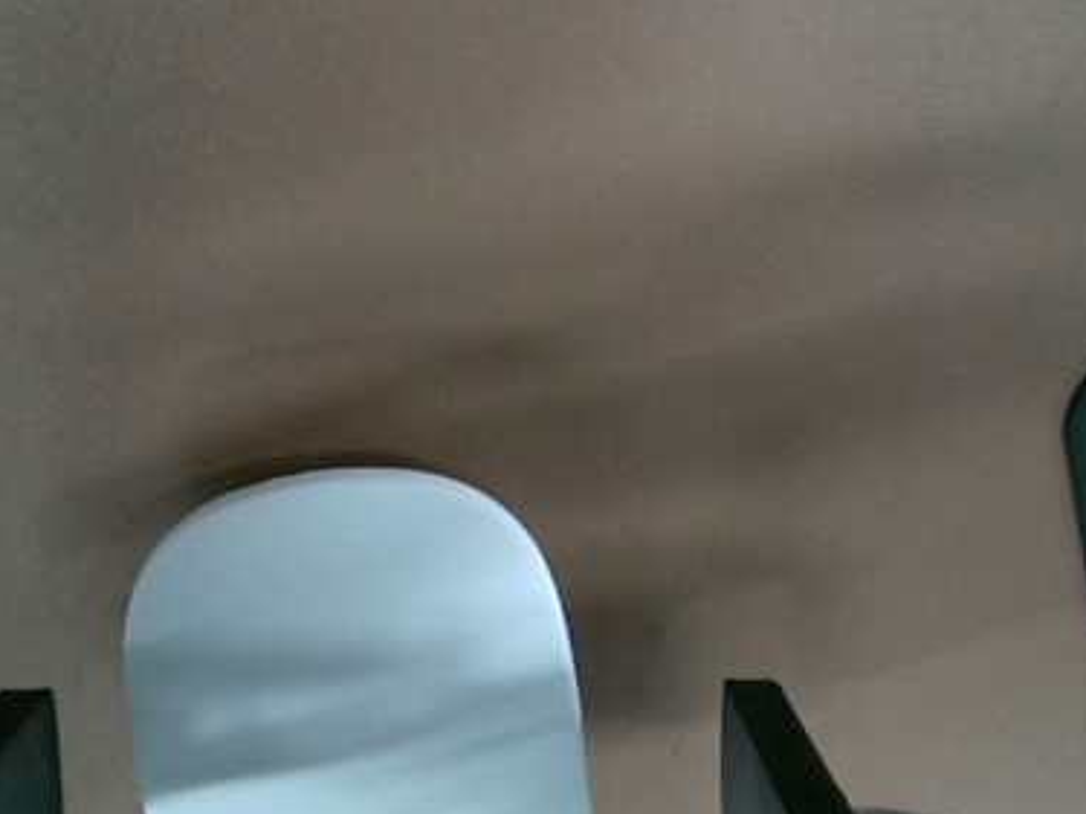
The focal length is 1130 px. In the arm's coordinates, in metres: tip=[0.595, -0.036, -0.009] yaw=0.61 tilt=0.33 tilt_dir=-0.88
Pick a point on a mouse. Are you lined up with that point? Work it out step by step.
Mouse: at (351, 676)
Spot straight below the gripper: (396, 706)
Gap right in the image ≈ -0.004 m
Gap up in the image ≈ 0.021 m
Image right, in the arm's axes = (cos(yaw), sin(yaw)) = (cos(0.61), sin(0.61)) = (0.820, 0.573)
Image up, in the arm's axes = (-sin(yaw), cos(yaw)) = (-0.573, 0.820)
Move = gap right × image right + gap up × image up = -0.004 × (0.820, 0.573) + 0.021 × (-0.573, 0.820) = (-0.015, 0.015) m
New position = tip + move = (0.595, -0.036) + (-0.015, 0.015) = (0.580, -0.021) m
Length of the move = √((-0.015)² + 0.015²) = 0.021 m
Lined up (within 0.02 m)? 0.021 ≥ 0.02, so no
